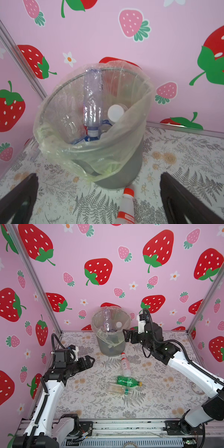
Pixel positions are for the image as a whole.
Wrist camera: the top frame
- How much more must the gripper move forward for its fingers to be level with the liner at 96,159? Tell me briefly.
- Along the tool axis, the liner at 96,159 sits beyond the tool tip by 0.094m.
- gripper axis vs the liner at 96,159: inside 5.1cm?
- no
